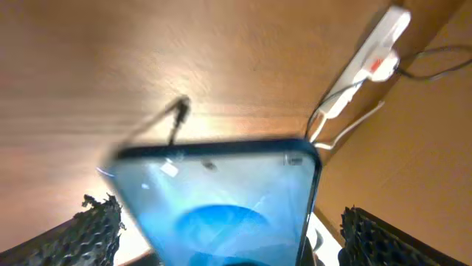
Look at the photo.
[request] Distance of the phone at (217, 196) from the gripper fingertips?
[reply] The fingertips are 0.018 m from the phone at (217, 196).
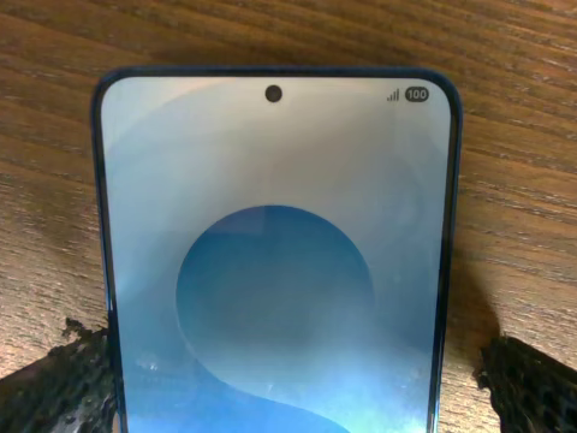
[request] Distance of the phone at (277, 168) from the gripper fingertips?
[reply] The fingertips are 0.047 m from the phone at (277, 168).
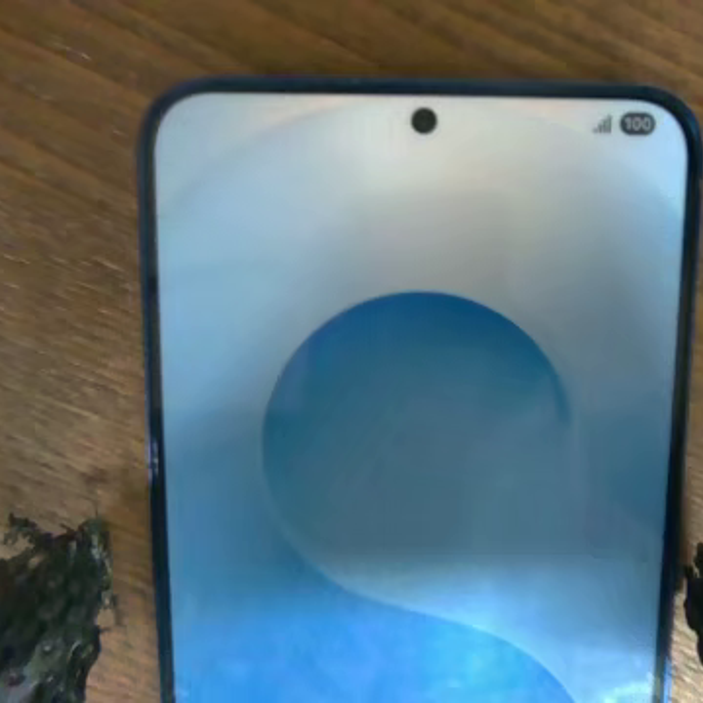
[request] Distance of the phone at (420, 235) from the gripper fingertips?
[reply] The fingertips are 0.051 m from the phone at (420, 235).
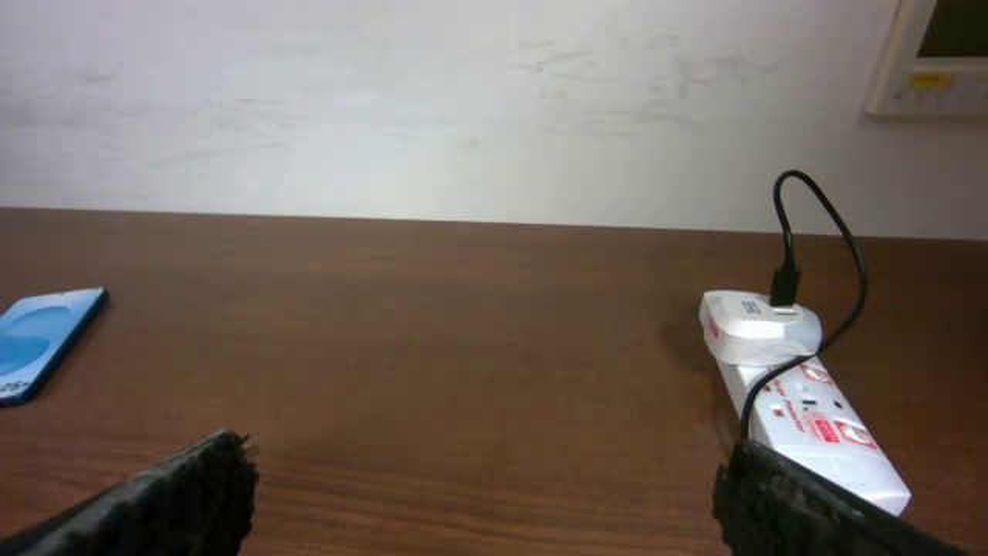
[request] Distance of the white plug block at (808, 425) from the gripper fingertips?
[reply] The fingertips are 0.280 m from the white plug block at (808, 425).
